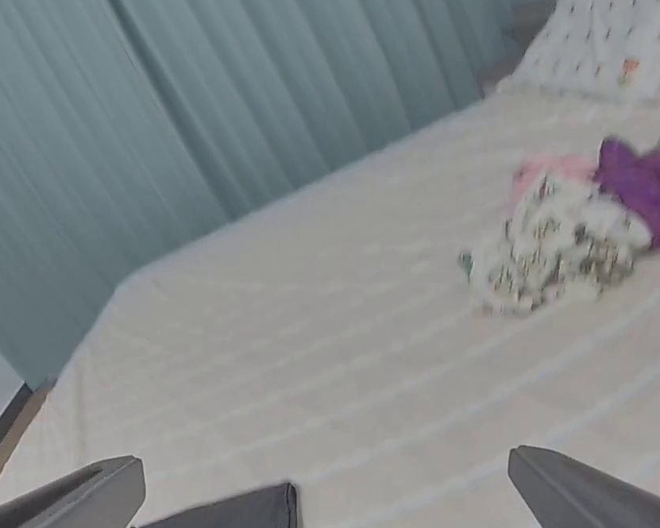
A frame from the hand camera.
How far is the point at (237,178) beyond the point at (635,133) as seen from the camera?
1.03 m
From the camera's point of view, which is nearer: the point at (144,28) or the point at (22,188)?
the point at (144,28)
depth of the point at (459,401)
0.46 m
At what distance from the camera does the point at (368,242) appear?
0.88 m
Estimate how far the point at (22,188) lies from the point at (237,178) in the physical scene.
1.07 m
